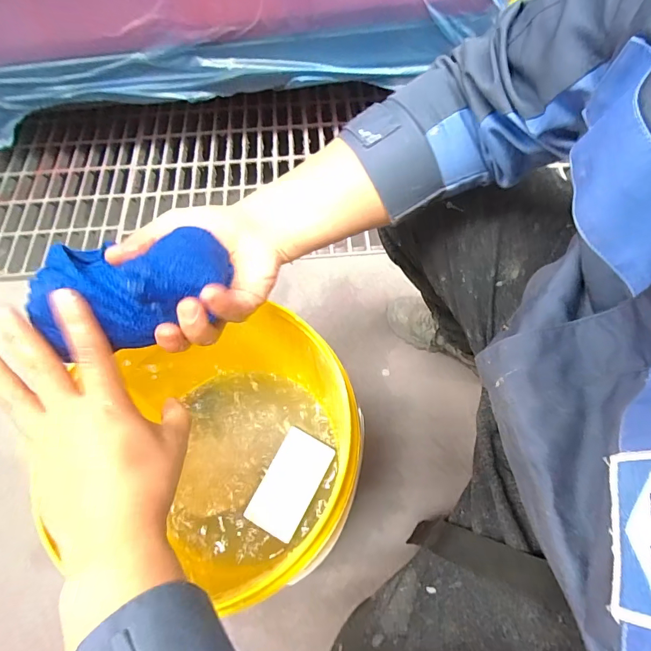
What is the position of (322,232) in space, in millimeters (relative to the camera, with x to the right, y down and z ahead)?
(-2, -77, 334)

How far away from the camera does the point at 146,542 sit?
0.22m

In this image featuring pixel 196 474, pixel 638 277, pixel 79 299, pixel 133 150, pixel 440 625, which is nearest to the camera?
pixel 638 277

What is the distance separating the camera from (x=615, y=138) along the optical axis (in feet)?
0.61

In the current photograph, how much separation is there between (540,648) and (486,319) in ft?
0.94

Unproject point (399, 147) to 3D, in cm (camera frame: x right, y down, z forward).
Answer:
(5.7, -13.8, 31.2)

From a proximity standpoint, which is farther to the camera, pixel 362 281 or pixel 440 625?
pixel 362 281

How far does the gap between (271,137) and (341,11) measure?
403mm

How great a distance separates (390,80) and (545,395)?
2.915ft

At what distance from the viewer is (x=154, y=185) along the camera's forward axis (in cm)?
104.5

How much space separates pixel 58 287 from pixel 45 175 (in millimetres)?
1064

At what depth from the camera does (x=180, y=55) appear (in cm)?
80.5

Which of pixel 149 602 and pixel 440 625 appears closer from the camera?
pixel 149 602

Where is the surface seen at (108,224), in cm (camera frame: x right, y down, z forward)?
(-52.2, -24.2, 96.7)

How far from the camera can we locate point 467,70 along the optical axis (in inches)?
11.17

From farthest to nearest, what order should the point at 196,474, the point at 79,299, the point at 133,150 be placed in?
the point at 133,150
the point at 196,474
the point at 79,299

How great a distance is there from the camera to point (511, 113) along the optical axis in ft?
0.89

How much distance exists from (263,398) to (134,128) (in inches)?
42.31

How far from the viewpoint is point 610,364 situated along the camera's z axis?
0.726 feet

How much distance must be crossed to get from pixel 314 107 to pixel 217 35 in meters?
0.41

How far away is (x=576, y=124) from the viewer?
254 mm

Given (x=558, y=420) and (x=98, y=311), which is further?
(x=98, y=311)

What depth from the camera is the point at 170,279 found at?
0.880 ft
